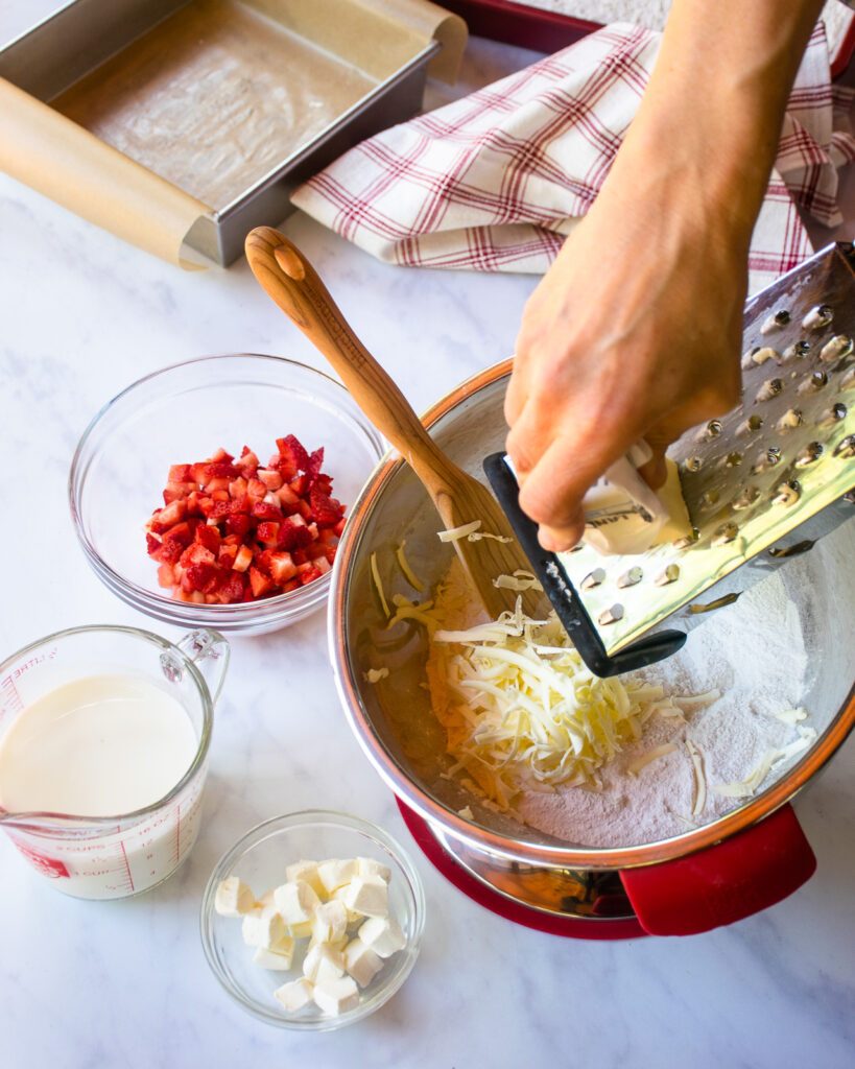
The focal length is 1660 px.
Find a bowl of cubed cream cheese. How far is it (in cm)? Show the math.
Location: (312, 920)
Edge pixels: (214, 973), (412, 865)
Size in pixels = sqrt((412 - 214)^2 + (973 - 865)^2) = 226 px
Real size ≈ 11.3 cm
Depth = focal length * real size / size in pixels = 1660 * 11.3 / 226 = 83.0 cm
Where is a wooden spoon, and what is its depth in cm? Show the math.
Location: (390, 416)
Edge pixels: (256, 230), (535, 612)
Size in pixels = sqrt((535 - 256)^2 + (612 - 230)^2) = 473 px
Real size ≈ 23.5 cm
Depth = focal length * real size / size in pixels = 1660 * 23.5 / 473 = 82.5 cm
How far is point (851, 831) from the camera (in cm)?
89.0
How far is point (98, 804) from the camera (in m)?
0.82
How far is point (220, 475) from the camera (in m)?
0.94
